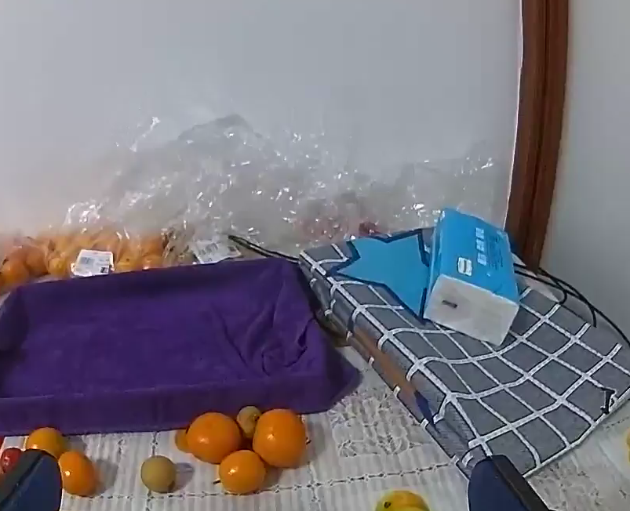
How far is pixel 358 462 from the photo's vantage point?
0.344 m

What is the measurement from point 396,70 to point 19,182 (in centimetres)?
56.7

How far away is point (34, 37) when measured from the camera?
53.2cm

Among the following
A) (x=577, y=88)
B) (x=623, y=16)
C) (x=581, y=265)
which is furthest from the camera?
(x=581, y=265)

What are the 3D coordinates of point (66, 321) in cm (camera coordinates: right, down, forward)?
(-28.1, 7.0, 49.3)

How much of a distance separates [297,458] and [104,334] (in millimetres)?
264

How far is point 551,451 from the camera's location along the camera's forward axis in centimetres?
32.2

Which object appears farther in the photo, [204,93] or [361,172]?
[361,172]

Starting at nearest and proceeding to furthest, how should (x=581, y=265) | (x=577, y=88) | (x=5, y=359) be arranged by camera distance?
(x=5, y=359) → (x=577, y=88) → (x=581, y=265)

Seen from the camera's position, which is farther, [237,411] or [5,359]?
[5,359]

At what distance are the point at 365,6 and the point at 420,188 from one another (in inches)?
10.72

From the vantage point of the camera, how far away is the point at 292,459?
328 mm

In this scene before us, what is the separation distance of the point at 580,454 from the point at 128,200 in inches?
24.17

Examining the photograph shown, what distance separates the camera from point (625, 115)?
0.527 m

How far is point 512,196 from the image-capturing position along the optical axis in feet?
2.454

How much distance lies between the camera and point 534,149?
69.3cm

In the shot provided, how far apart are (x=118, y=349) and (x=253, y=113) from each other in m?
0.366

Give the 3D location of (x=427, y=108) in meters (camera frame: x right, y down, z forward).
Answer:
(0.168, -0.219, 0.680)

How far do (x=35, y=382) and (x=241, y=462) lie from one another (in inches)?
9.34

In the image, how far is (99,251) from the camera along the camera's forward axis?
1.920ft

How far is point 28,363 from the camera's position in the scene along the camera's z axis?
42.6 centimetres

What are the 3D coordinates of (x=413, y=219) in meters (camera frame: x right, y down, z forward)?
(0.136, -0.051, 0.663)

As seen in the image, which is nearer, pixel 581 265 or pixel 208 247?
pixel 208 247
